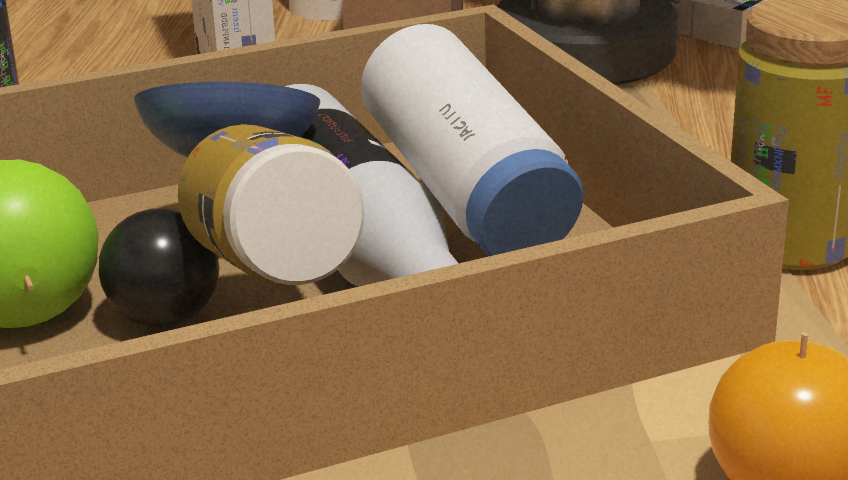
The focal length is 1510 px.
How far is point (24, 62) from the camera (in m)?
1.060
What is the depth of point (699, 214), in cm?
65.7
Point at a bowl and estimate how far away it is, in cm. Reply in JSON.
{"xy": [222, 109], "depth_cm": 72.2}
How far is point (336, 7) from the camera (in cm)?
111.9
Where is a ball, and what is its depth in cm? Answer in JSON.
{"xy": [156, 269], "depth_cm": 69.0}
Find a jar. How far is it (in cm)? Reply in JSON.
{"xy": [271, 204], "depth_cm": 62.1}
